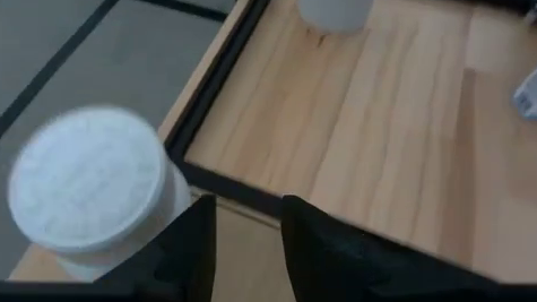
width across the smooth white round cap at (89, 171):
0.04 meters
